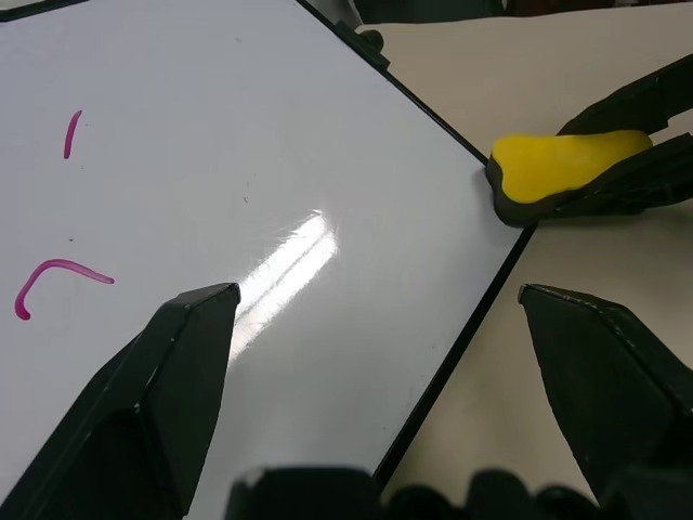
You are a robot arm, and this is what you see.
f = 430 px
(1) The curved stroke seen at (55, 263) and the surface at (351, 50): which one is nearer to the camera? Tell me briefly.
Solution: It looks like the curved stroke seen at (55, 263) is nearer.
(2) The surface at (347, 78) and the short dash seen at (72, 132): which one is nearer to the camera? Tell me briefly.
Solution: It looks like the short dash seen at (72, 132) is nearer.
(3) The surface at (422, 106) and the surface at (576, 501): which one is nearer to the camera? Tell me briefly.
Solution: It looks like the surface at (576, 501) is nearer.
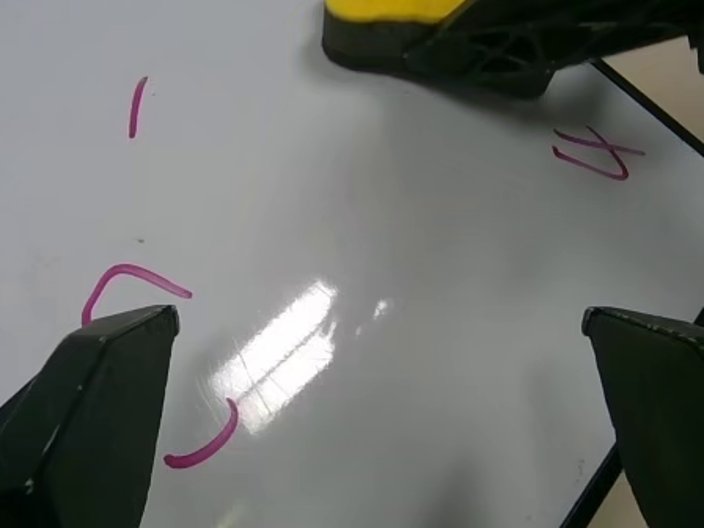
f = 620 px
(4) The hook seen at (123, 267) and the small cross seen at (596, 153): which one is nearer to the camera? Tell me briefly.
Solution: It looks like the hook is nearer.
(5) The curve seen at (212, 445) and the short stroke seen at (134, 107): which one is nearer to the camera? Tell me briefly.
Solution: It looks like the curve is nearer.
(6) The surface at (448, 184) and the surface at (456, 403): which one is nearer to the camera? Tell me briefly.
Solution: It looks like the surface at (456, 403) is nearer.
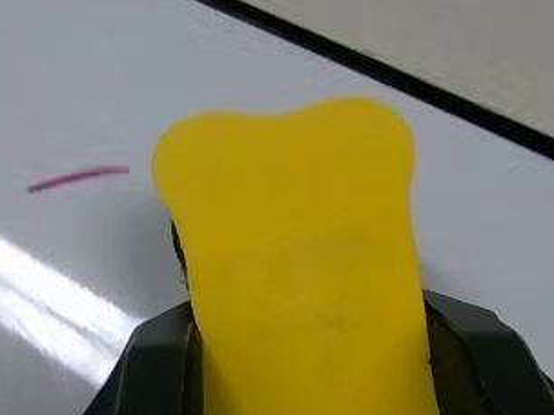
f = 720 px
(7) The surface at (192, 202) and the short stroke seen at (77, 177): which one is nearer to the camera? Tell me briefly.
Solution: It looks like the surface at (192, 202) is nearer.
